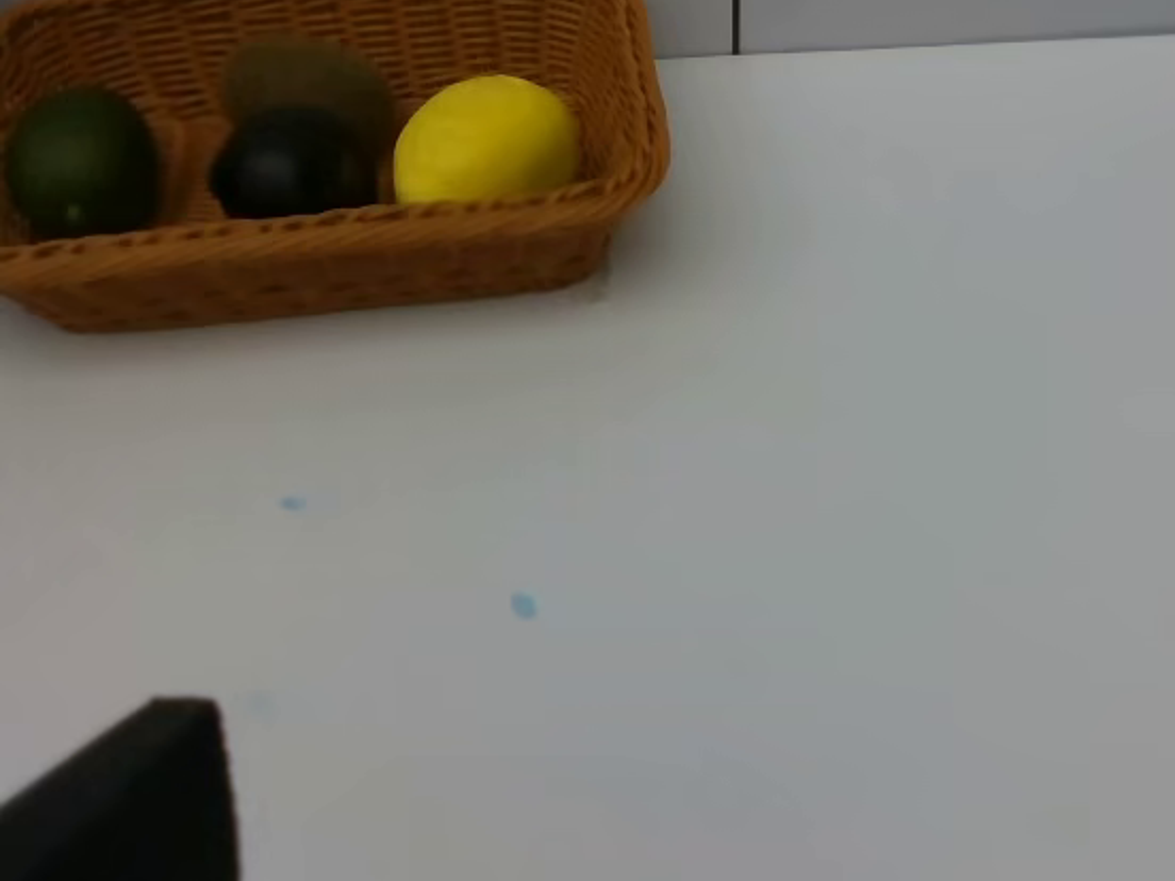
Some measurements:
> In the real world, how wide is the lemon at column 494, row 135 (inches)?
approximately 3.0 in
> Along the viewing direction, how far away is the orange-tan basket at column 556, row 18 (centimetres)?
approximately 62.4 cm
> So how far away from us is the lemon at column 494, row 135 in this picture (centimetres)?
approximately 51.7 cm
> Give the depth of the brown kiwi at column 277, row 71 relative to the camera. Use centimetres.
approximately 58.4 cm
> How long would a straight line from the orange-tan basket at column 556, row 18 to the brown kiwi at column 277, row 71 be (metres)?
approximately 0.134 m
